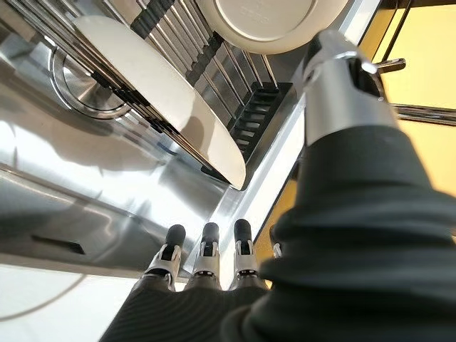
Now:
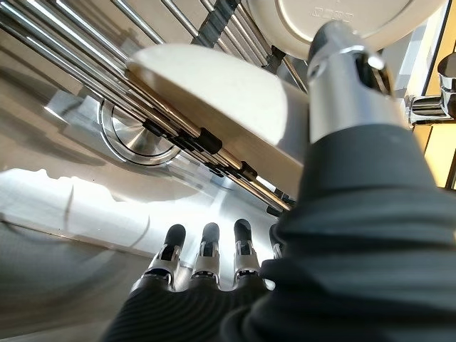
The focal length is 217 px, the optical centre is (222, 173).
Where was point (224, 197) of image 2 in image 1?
[170, 160]
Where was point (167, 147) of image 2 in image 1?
[117, 105]
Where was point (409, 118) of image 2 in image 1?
hidden
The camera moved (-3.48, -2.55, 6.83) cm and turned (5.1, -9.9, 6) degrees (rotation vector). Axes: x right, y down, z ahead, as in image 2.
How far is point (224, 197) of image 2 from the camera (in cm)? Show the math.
Same point in image 1: (170, 160)
Lens distortion: small
With the camera's turn undone = (170, 160) rotated by (-5.1, 9.9, -6) degrees = (208, 183)
Disparity in x = 208 - 224 = -16 px
Pixels from centre = 208 - 222 = -14 px
Depth = (focal length · move right - pixels from centre · move ahead) / disparity = (217 · (-3.48) - (-14) · 6.83) / (-16) = (-755.16 - (-95.62)) / (-16) = -659.54 / (-16) = 41.2 cm
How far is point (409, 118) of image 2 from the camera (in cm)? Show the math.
Same point in image 1: hidden, so can't triangulate
Estimated depth ≈ 31.6 cm
